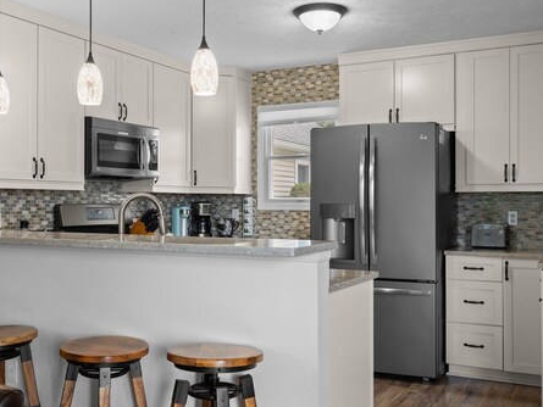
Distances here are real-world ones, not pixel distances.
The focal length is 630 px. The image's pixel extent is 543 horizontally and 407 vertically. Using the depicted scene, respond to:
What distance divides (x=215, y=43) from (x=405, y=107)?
149 centimetres

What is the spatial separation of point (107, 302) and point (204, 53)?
1.13 meters

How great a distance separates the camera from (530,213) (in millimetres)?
4585

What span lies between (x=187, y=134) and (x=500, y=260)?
263cm

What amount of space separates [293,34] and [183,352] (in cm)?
272

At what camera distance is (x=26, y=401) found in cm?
284

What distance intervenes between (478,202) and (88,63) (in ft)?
10.5

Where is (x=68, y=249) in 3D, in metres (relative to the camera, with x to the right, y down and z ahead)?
(-0.90, 0.20, 2.76)

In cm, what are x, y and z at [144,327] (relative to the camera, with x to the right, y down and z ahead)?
(-53, 51, 260)

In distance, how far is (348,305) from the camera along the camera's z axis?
2.59 metres

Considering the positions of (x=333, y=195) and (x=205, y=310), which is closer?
(x=205, y=310)

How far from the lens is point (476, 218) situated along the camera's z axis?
4.77 metres

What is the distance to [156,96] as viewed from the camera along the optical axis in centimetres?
483

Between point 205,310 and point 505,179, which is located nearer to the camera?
point 205,310

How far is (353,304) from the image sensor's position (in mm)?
2647

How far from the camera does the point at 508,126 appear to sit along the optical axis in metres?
4.39

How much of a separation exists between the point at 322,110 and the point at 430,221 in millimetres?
1596

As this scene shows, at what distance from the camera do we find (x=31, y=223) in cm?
418

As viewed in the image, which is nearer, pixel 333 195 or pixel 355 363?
pixel 355 363

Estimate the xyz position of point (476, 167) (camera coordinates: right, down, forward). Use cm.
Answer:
(146, -26, 451)

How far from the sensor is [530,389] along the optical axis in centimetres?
411
